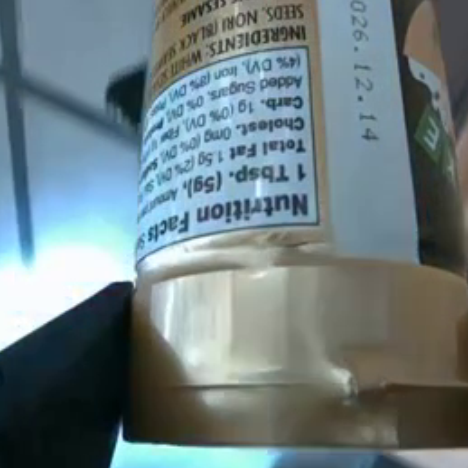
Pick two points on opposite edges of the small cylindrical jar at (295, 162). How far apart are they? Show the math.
Real span ≈ 5.3 cm
Edge pixels: (141, 162), (454, 162)
Span in the image = 454 - 141 = 313 px
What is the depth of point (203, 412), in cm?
7.9
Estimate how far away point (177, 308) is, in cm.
8.6
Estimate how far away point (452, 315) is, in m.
0.086
